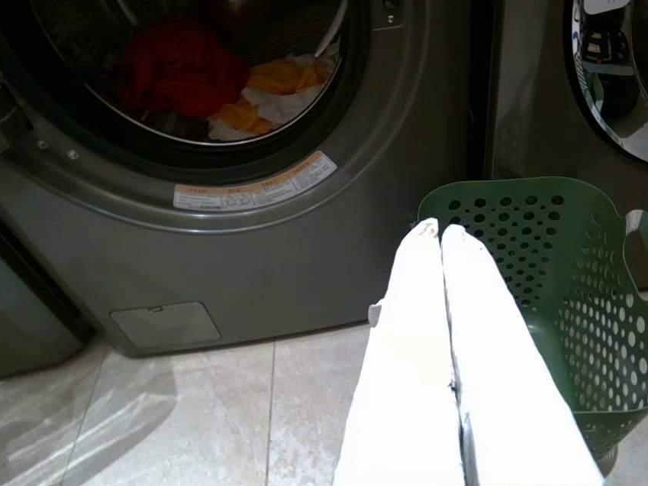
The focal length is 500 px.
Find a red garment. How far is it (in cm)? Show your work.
Position in the image: (182, 75)
Endpoints: (122, 59), (248, 77)
Size in the image = sqrt((248 - 122)**2 + (77 - 59)**2) = 127 px
Real size ~ 23.5 cm
Distance from the camera = focal length * real size / size in the image = 500 * 23.5 / 127 = 92.5 cm
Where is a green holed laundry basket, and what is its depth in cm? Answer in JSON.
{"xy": [551, 229], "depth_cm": 79.7}
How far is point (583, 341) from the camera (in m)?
0.78
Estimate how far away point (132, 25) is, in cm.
97.5
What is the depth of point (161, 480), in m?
0.78
